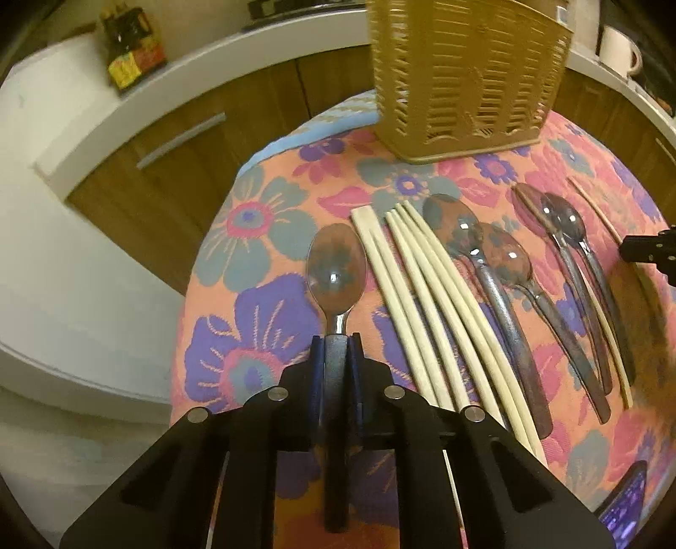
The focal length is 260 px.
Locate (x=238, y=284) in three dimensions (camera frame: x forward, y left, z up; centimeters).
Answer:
(15.3, 6.1, -0.3)

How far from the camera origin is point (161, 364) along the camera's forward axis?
1.231 ft

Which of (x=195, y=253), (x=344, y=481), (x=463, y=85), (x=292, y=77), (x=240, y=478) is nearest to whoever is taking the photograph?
(x=240, y=478)

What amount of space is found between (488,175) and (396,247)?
0.355 feet

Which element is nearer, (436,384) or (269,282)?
(436,384)

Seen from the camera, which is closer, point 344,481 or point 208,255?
point 344,481

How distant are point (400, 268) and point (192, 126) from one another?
0.313 m

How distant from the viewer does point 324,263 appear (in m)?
0.147

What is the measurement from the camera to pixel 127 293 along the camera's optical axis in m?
0.347

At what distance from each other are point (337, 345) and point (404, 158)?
5.87 inches

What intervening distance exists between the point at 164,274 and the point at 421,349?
1.739 feet

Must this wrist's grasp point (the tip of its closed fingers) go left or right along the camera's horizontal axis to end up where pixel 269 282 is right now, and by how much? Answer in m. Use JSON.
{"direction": "left", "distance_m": 0.041}

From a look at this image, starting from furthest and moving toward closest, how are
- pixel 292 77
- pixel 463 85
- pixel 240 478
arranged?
pixel 292 77 > pixel 463 85 > pixel 240 478

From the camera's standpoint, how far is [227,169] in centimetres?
33.6

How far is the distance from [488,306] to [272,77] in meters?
0.331

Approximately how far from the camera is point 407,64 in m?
0.114

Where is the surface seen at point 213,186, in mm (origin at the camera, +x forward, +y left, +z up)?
(348, 192, 145)

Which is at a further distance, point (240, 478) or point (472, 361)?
point (472, 361)

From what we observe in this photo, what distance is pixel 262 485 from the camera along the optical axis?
4.3 centimetres

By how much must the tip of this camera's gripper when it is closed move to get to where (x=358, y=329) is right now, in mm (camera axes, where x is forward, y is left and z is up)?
(2, -11, 9)

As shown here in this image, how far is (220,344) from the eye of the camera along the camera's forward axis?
137mm

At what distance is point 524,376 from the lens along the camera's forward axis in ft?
0.347

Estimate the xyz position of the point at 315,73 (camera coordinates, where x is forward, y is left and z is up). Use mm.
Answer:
(256, 29, 267)

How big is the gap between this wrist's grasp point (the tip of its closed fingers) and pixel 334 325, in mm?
12

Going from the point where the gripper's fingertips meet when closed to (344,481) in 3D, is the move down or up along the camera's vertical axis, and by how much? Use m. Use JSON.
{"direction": "down", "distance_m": 0.058}

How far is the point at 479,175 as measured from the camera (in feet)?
0.560

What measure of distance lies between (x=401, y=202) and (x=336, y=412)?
134 millimetres
